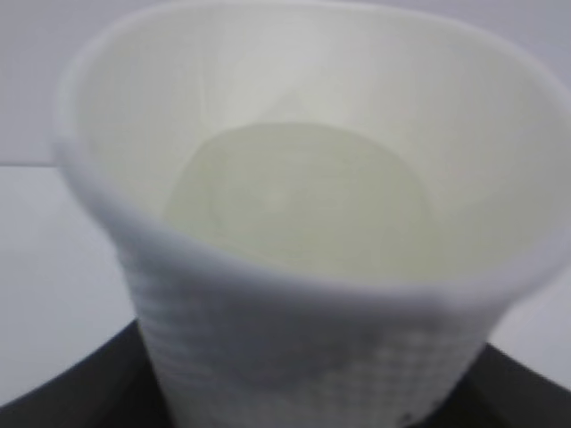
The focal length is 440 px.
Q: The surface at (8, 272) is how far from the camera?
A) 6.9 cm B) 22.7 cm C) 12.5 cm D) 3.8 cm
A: B
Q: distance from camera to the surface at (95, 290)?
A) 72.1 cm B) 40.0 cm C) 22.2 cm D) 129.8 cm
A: C
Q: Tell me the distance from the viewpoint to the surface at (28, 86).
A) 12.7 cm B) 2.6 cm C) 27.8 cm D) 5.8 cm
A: C
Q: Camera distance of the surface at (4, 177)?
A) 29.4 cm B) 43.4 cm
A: A
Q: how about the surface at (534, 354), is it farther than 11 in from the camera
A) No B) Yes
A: A
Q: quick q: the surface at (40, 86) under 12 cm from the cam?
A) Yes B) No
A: B
